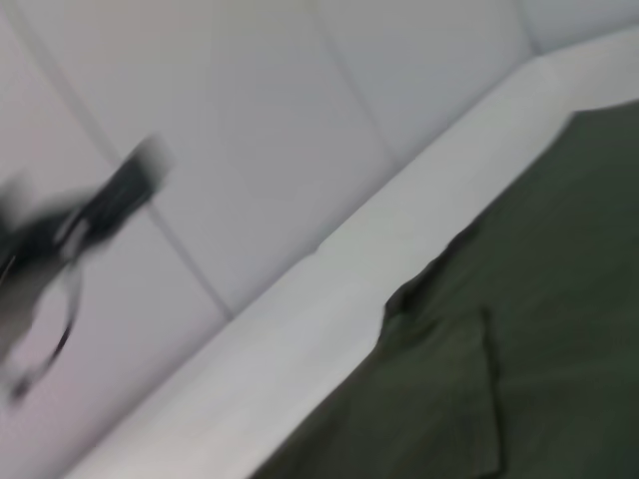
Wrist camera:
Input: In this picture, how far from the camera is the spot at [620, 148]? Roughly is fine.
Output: 64 cm
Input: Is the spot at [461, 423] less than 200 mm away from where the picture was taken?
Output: no
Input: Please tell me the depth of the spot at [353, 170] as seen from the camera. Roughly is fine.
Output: 101 cm
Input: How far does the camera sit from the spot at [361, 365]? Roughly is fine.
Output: 56 cm
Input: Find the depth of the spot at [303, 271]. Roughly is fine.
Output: 88 cm
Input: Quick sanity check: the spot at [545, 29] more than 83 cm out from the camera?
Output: yes
